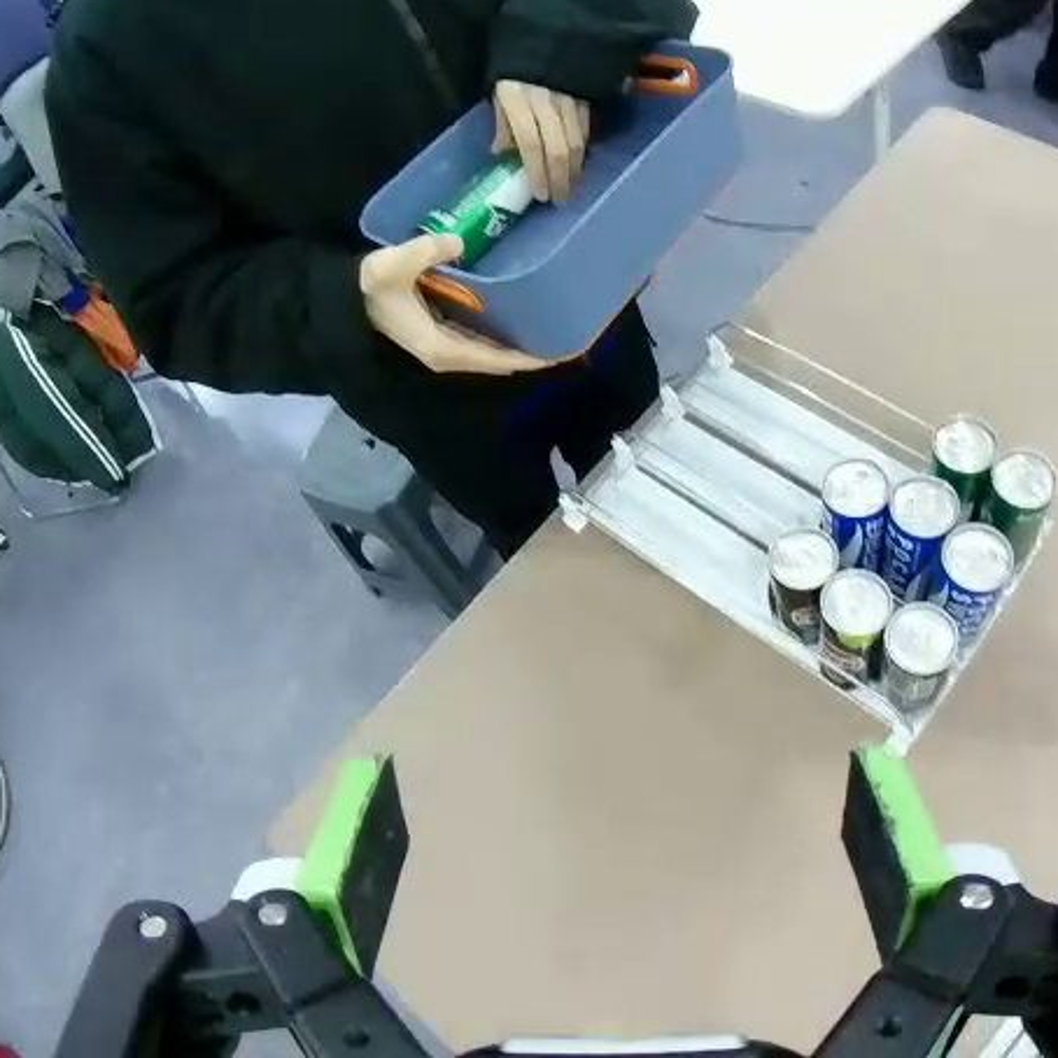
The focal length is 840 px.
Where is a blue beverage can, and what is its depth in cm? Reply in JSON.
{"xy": [858, 488], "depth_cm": 60.1}
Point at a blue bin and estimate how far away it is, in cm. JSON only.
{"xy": [567, 266], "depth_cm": 52.3}
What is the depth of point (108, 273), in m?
0.591
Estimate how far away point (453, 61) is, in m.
0.613
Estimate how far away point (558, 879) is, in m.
0.638
